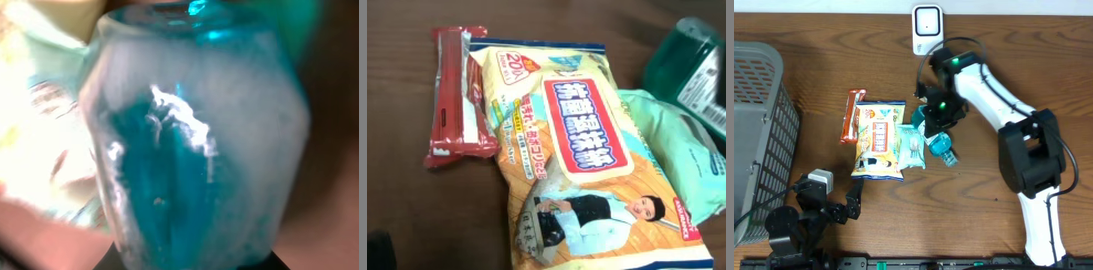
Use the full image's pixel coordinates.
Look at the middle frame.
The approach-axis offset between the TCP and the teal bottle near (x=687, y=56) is 0.226 metres.
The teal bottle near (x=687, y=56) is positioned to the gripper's right.
